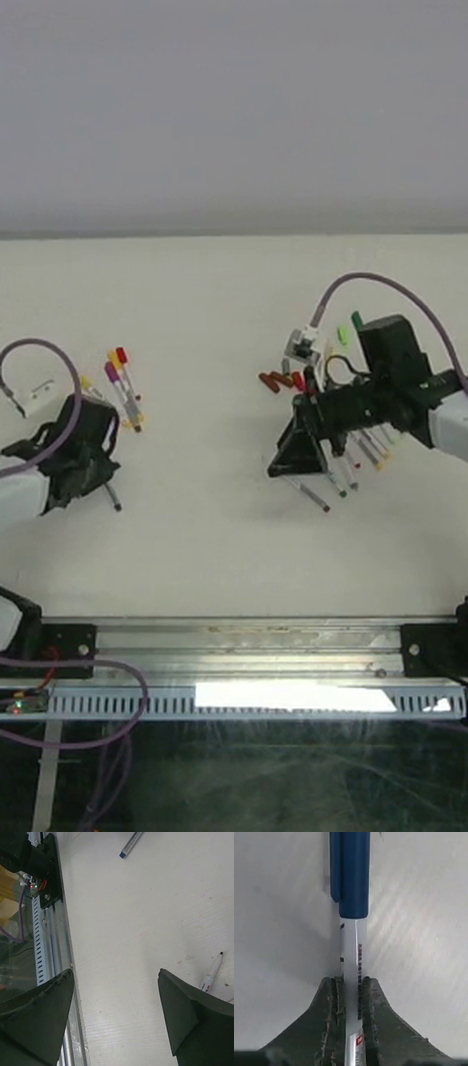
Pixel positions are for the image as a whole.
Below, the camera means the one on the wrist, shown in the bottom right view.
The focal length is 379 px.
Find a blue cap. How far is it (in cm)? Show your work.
Location: (352, 859)
Edge pixels: (329, 858), (369, 858)
Apparent span = 369 - 329 = 40 px
Physical span ≈ 1.4 cm
Depth = focal length × physical span / apparent span = 379 × 1.4 / 40 = 13.3 cm
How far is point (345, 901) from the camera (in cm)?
13.6
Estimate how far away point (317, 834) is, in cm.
13.6
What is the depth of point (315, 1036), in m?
0.087
